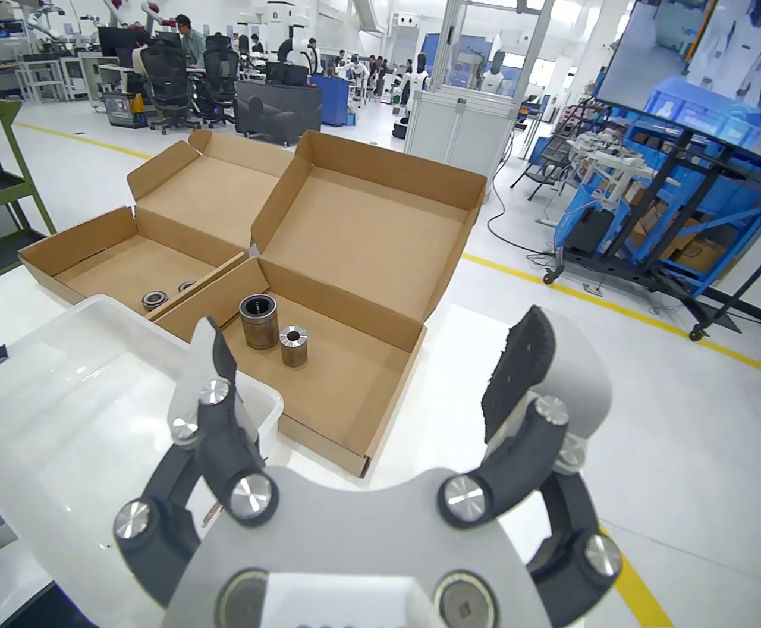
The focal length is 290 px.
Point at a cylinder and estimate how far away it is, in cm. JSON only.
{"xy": [257, 308], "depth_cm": 41.8}
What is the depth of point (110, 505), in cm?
26.4
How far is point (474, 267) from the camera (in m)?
1.672
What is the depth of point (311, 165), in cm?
51.5
